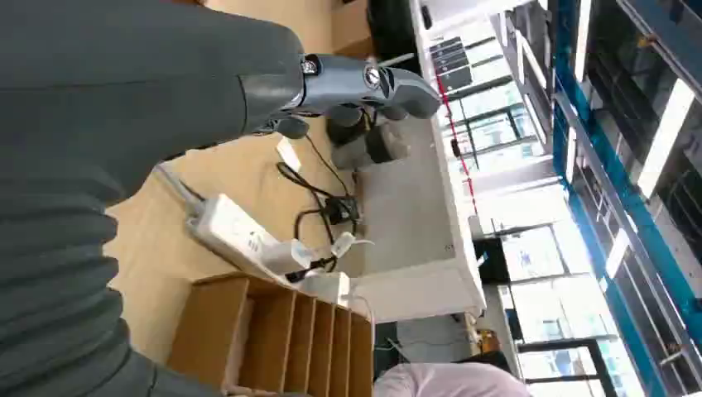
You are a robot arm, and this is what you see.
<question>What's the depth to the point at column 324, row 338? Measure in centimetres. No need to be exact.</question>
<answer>49</answer>
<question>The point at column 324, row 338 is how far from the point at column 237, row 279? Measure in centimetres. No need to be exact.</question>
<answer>16</answer>
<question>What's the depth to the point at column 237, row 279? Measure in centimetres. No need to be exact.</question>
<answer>39</answer>
